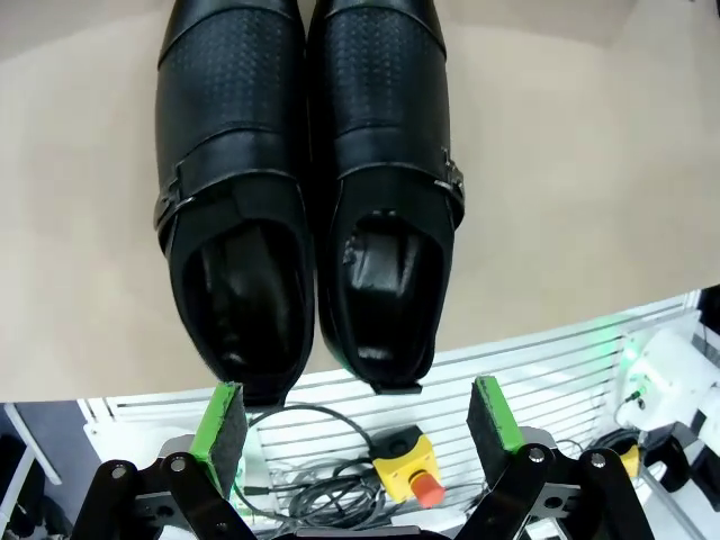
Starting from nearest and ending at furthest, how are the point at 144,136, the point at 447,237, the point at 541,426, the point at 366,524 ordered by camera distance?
the point at 447,237 → the point at 144,136 → the point at 366,524 → the point at 541,426

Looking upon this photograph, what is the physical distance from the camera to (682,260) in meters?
0.366

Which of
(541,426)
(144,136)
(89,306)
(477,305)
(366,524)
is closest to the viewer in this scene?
(144,136)

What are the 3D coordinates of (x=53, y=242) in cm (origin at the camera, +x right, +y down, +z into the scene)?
(-21.5, -2.4, 22.9)

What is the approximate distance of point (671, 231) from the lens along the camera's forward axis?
13.58 inches

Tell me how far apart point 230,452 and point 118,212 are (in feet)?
0.649

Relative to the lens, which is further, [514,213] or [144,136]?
[514,213]

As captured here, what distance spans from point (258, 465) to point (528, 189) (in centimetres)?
46.2

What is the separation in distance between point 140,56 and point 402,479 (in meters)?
0.527

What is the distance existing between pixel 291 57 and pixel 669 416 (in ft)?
2.517

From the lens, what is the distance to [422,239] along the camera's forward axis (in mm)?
198

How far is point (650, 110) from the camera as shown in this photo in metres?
0.288

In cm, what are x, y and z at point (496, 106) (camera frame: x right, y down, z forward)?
(9.7, -12.1, 26.1)

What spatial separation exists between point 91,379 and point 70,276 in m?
0.089

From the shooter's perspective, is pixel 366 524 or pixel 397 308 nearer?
pixel 397 308

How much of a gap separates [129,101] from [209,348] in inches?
6.37

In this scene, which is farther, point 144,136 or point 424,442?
point 424,442

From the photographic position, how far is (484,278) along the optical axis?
31.1cm

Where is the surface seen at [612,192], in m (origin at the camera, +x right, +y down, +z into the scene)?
(0.225, -0.074, 0.309)

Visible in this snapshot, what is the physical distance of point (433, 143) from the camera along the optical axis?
7.36 inches

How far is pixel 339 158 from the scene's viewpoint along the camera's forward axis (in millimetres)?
175

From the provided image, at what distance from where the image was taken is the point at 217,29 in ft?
0.563

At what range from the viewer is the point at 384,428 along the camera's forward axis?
530mm
